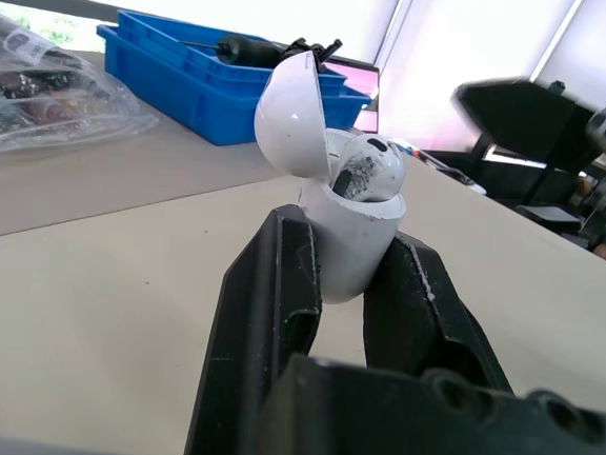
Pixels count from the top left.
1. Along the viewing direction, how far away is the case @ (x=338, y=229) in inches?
3.1 inches
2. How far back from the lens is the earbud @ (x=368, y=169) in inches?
3.1 inches
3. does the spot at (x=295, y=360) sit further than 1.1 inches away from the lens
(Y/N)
Y
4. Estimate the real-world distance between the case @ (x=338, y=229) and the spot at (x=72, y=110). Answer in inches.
13.6 inches
